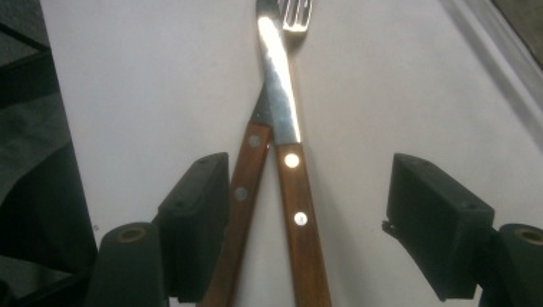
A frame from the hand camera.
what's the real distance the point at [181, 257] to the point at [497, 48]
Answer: Around 19.3 centimeters.
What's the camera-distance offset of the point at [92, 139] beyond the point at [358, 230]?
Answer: That's about 2.5 centimeters.
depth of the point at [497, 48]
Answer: Around 16.7 centimeters.
